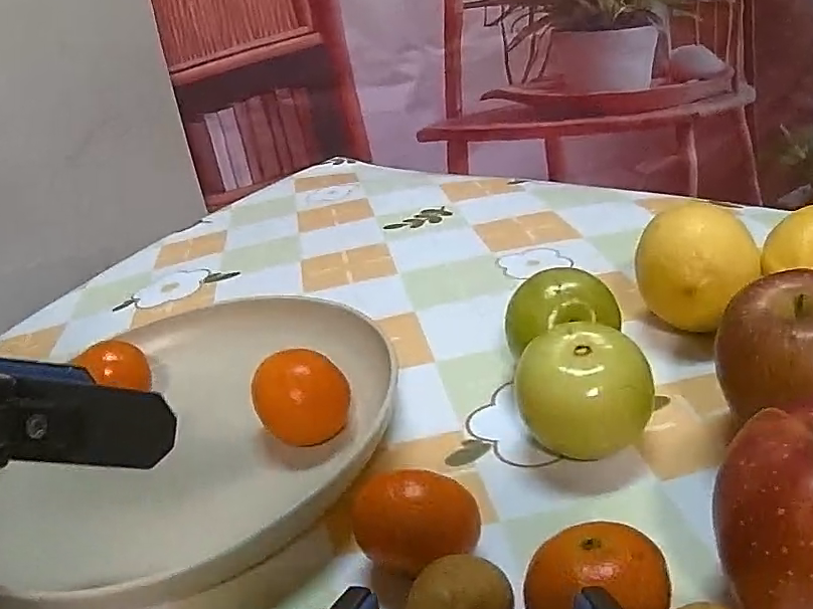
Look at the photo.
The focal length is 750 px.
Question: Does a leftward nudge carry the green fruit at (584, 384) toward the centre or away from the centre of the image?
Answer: Toward the centre

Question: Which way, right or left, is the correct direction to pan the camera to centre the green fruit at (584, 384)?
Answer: Right

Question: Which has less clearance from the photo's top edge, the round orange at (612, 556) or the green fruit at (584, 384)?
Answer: The green fruit

